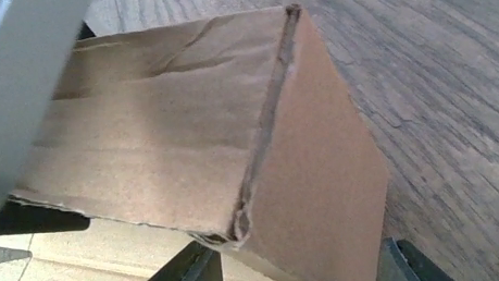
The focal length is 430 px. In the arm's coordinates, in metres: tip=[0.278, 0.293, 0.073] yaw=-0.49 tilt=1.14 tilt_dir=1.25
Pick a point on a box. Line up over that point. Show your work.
Box: pixel (219, 130)
Spot straight below the gripper: (299, 264)
Gap right in the image ≈ -0.004 m
Gap up in the image ≈ 0.014 m
Image right, in the arm's axes = (cos(yaw), sin(yaw)) = (cos(-0.49), sin(-0.49)) = (0.882, -0.471)
Image up, in the arm's axes = (-sin(yaw), cos(yaw)) = (0.471, 0.882)
Move = gap right * image right + gap up * image up = -0.004 * (0.882, -0.471) + 0.014 * (0.471, 0.882) = (0.003, 0.014) m
New position = tip + move = (0.278, 0.293) + (0.003, 0.014) = (0.281, 0.307) m
Length of the move = sqrt(0.003^2 + 0.014^2) = 0.014 m
Already lined up (within 0.02 m)? 0.014 < 0.02, so yes
